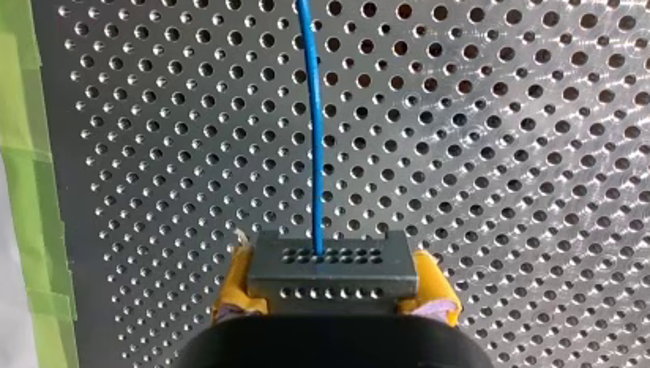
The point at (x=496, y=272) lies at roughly 334 millimeters from the camera.
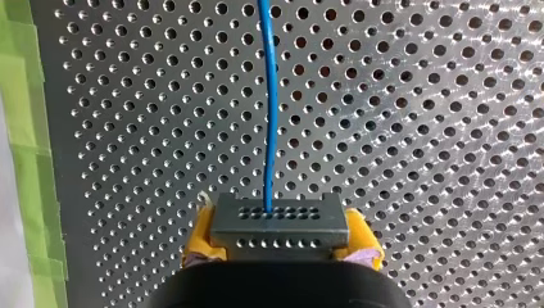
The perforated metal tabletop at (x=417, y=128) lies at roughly 306 millimeters from the camera.
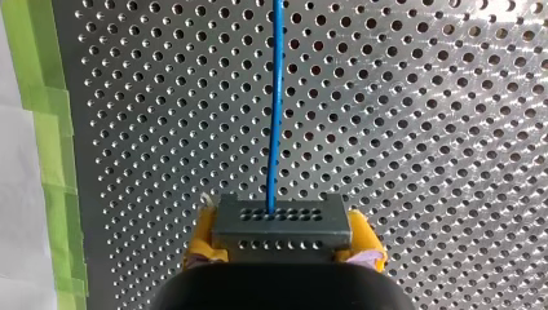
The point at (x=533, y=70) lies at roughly 311 millimeters from the camera.
